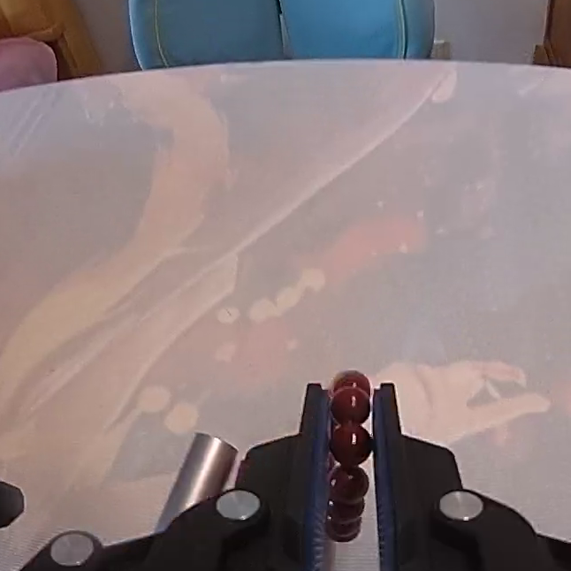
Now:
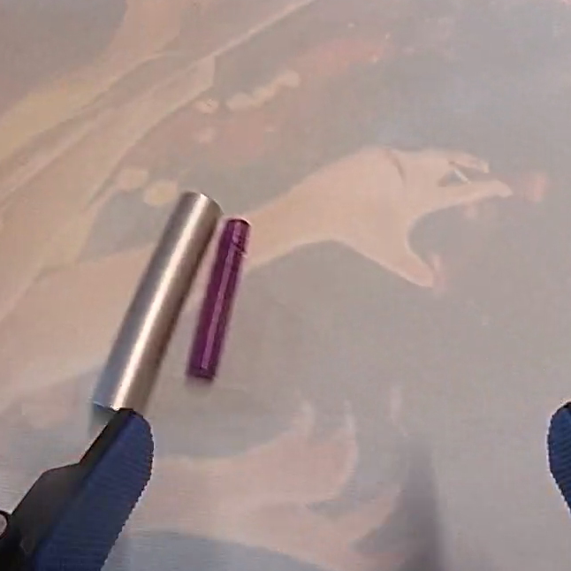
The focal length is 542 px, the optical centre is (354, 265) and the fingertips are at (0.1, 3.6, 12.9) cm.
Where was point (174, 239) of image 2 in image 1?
[192, 477]
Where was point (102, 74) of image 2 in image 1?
[128, 269]
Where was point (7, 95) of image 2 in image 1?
[37, 286]
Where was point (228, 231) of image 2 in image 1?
[248, 458]
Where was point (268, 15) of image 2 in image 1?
[294, 195]
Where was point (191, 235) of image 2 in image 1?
[205, 479]
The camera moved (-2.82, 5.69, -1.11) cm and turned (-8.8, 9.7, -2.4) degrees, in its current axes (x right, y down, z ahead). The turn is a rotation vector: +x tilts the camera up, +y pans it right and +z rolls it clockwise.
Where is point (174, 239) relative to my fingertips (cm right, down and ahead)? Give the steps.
In image 1: (192, 477)
Lens distortion: too large to triangulate
Estimated depth ~ 18.5 cm
Right of the camera ~ -6.4 cm
Down from the camera ~ -0.9 cm
Offset = (right, down, depth) - fingertips = (-6.4, -0.9, 18.5) - (0.1, 3.6, 12.9) = (-6.5, -4.5, 5.6) cm
If I closed now, would that point be between the fingertips? no
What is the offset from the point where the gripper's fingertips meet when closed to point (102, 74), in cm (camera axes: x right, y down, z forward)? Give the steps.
In image 1: (128, 269)
Lens distortion: too large to triangulate
Estimated depth ~ 24.4 cm
Right of the camera ~ -12.9 cm
Down from the camera ~ -9.8 cm
Offset = (right, down, depth) - fingertips = (-12.9, -9.8, 24.4) - (0.1, 3.6, 12.9) = (-13.0, -13.4, 11.5) cm
If I closed now, would that point be between the fingertips? no
